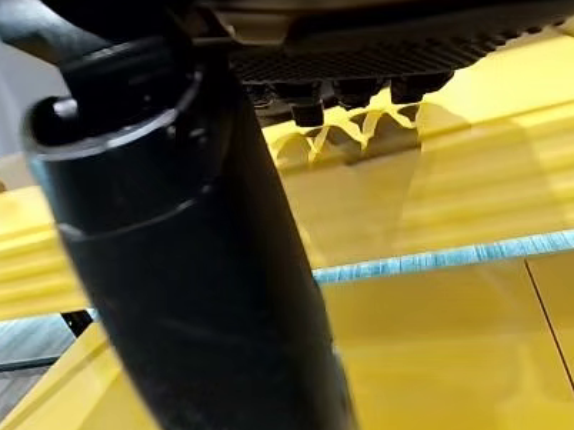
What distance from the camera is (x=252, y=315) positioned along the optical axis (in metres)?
0.07

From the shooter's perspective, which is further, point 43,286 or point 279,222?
point 43,286

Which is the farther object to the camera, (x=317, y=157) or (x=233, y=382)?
(x=317, y=157)

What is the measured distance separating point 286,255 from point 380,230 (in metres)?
0.11

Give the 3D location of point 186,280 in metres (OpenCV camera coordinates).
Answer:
(-0.014, 0.009, 0.062)

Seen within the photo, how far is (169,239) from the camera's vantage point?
60 millimetres

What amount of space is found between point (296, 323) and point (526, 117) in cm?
12.6

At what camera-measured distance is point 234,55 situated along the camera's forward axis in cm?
6.4

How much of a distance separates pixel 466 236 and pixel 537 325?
0.49m

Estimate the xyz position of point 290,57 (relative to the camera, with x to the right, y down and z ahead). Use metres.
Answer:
(0.001, -0.025, 0.067)

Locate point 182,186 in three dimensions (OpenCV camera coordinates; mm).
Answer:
(-14, -4, 58)

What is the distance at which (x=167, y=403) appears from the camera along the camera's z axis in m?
0.07

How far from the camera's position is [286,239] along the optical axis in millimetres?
72

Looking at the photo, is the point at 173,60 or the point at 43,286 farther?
the point at 43,286

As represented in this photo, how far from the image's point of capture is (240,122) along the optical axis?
0.06m

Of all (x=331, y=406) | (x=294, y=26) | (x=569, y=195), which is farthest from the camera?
(x=569, y=195)

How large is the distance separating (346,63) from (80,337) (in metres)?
1.06

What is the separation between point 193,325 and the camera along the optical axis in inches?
2.56

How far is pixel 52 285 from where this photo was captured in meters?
0.24

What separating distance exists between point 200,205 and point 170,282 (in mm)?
12

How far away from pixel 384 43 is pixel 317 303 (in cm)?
4.6

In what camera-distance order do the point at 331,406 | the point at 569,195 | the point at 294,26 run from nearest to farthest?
the point at 294,26 < the point at 331,406 < the point at 569,195

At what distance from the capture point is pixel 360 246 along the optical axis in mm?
181
